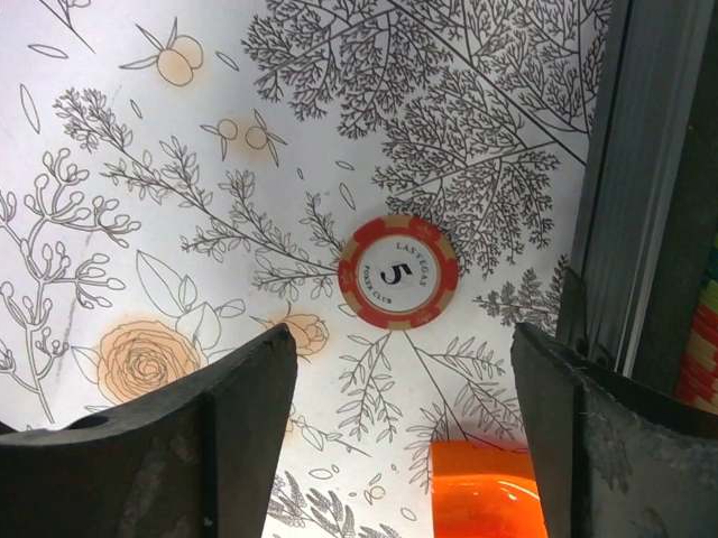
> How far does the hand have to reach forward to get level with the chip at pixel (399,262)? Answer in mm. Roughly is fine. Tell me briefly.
About 25 mm.
